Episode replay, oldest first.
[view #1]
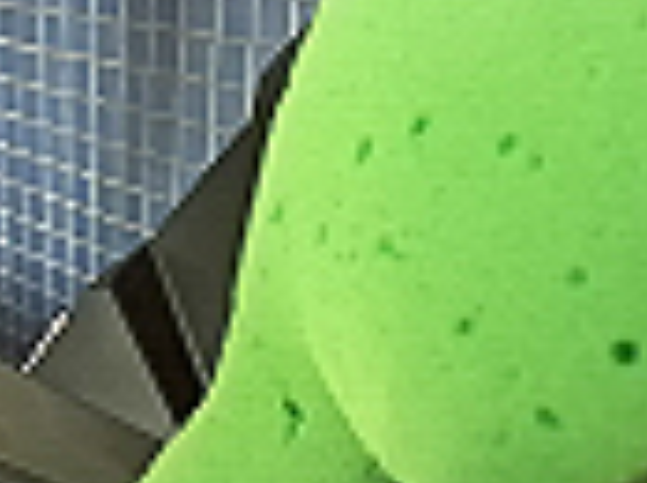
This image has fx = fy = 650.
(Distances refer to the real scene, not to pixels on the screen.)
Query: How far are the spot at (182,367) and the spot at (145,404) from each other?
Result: 3.7 cm.
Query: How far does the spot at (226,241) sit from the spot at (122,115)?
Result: 45.3 cm.
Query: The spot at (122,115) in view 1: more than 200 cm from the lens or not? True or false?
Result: False.
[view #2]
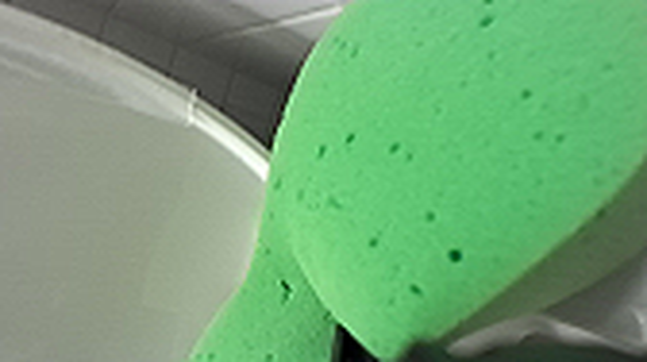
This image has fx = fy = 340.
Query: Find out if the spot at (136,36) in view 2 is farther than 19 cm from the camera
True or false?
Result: True.
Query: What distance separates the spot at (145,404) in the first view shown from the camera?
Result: 48.5 cm.
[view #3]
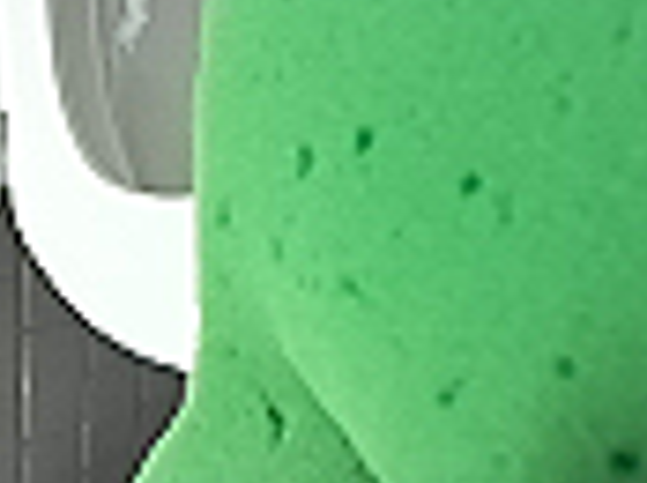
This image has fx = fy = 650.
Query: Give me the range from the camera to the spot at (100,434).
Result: 95.1 cm.
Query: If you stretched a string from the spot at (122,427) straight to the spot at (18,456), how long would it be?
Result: 14.0 cm.
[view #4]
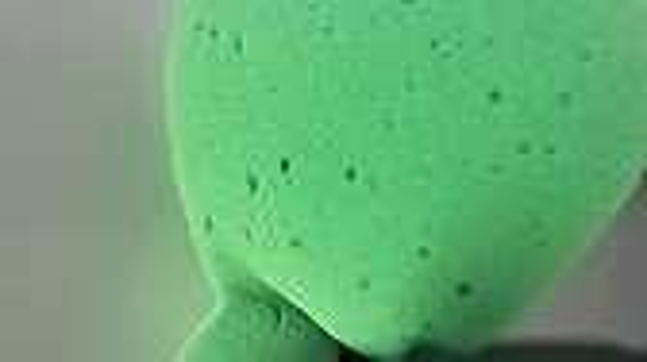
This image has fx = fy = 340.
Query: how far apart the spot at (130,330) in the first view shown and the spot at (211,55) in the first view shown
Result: 37.2 cm.
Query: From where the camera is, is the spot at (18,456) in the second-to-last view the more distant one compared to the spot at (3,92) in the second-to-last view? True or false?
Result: True.
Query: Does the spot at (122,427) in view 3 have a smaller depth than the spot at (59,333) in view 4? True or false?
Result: False.
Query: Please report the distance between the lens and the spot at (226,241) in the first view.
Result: 45.4 cm.
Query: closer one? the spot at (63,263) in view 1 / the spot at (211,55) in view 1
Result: The spot at (211,55) in view 1.
